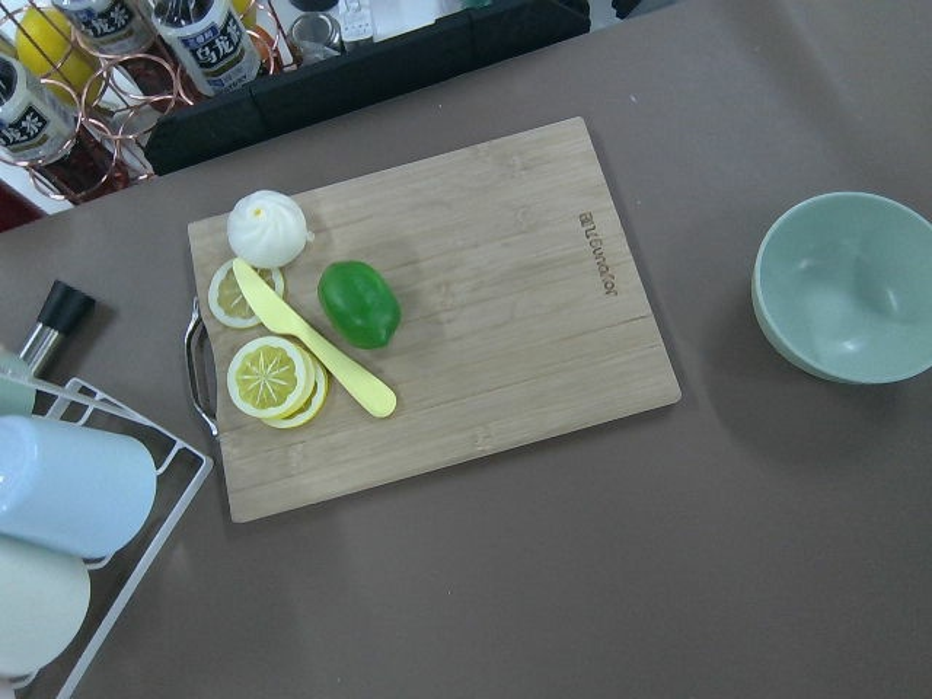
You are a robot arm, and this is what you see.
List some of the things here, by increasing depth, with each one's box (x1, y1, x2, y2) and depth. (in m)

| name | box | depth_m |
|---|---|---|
| white cup | [0, 415, 156, 559] | 0.375 |
| white cup | [0, 536, 90, 686] | 0.377 |
| yellow knife | [233, 258, 396, 418] | 0.481 |
| lemon slice | [227, 335, 315, 419] | 0.482 |
| lemon slice | [264, 355, 329, 428] | 0.482 |
| white garlic bulb | [227, 189, 313, 268] | 0.489 |
| white dish rack | [15, 379, 213, 699] | 0.496 |
| light blue cup | [751, 192, 932, 384] | 0.501 |
| wooden cutting board | [189, 118, 680, 521] | 0.510 |
| lemon slice | [208, 259, 285, 329] | 0.514 |
| glass sauce bottle | [153, 0, 262, 96] | 0.519 |
| glass sauce bottle | [0, 55, 130, 204] | 0.522 |
| glass sauce bottle | [52, 0, 175, 96] | 0.549 |
| yellow lemon | [16, 6, 105, 103] | 0.577 |
| copper wire basket | [0, 0, 297, 204] | 0.613 |

